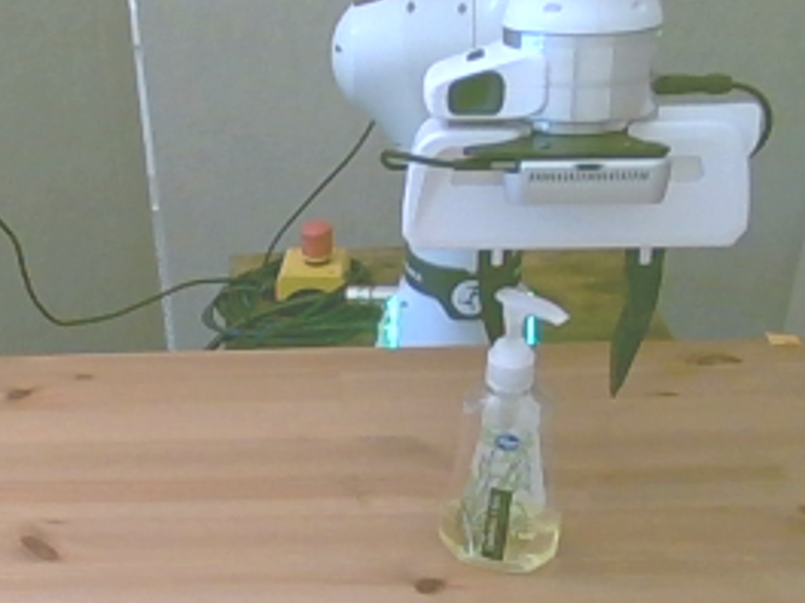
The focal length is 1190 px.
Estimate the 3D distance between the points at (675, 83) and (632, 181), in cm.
5.7
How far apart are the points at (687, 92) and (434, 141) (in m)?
0.143
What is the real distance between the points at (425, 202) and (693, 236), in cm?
15.5
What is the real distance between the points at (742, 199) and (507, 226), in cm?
13.1
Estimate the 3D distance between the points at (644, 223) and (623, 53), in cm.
10.4
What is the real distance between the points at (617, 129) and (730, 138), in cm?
6.3
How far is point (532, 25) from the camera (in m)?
0.634
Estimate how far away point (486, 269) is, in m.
0.718
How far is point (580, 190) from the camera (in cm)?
68.4
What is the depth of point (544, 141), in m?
0.666
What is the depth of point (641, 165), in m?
0.676
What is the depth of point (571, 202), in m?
0.687
